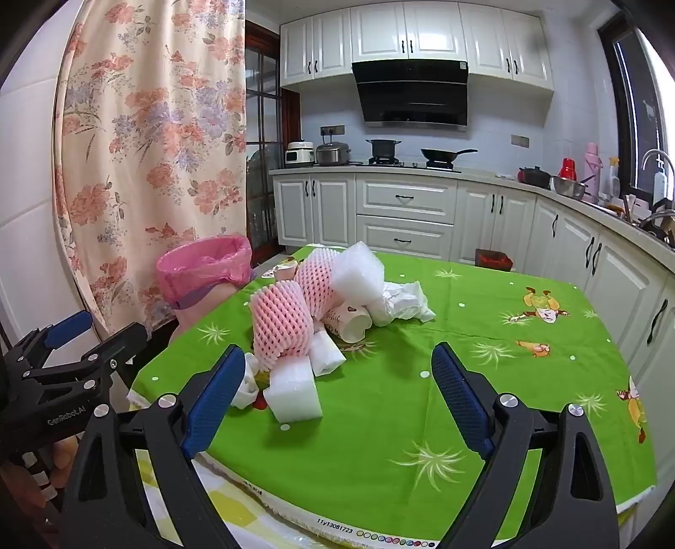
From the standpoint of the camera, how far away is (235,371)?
0.341 ft

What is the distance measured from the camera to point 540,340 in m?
0.335

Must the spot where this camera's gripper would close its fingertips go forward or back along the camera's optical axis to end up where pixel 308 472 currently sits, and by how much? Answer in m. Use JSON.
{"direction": "forward", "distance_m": 0.073}

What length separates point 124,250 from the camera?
0.482 m

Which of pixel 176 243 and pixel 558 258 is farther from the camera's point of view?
pixel 558 258

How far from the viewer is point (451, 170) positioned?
5.072 feet

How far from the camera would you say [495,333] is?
1.207 feet

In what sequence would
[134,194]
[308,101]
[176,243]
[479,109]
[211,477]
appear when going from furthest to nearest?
1. [308,101]
2. [479,109]
3. [176,243]
4. [134,194]
5. [211,477]

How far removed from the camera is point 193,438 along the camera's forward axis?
0.062 metres

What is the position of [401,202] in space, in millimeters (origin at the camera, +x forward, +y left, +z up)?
(1765, -447, 545)

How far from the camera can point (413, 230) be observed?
1.817 meters

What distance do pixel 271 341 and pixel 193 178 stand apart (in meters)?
0.637

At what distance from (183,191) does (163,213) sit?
8.6 cm

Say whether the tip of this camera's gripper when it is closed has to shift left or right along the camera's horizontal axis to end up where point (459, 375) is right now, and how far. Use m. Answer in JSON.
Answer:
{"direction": "right", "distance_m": 0.047}

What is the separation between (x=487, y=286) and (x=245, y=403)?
517mm

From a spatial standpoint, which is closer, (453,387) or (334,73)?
(453,387)

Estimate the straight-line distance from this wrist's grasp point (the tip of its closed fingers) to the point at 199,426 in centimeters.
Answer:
7.9

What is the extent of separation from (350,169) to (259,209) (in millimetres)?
1009

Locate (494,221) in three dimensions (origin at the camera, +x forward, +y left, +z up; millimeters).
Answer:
(1531, -1070, 399)

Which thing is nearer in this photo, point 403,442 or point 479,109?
point 403,442

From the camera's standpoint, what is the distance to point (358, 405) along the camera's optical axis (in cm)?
27.8

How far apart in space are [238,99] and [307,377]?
0.934 metres

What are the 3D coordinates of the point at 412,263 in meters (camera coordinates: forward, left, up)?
(0.627, -0.183, 0.038)

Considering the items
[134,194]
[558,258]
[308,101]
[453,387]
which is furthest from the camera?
[308,101]

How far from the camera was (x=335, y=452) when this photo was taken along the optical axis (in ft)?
0.732

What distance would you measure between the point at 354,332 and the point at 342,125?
236.8cm

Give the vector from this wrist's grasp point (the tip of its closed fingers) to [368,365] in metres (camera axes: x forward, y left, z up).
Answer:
(0.206, -0.039, -0.079)
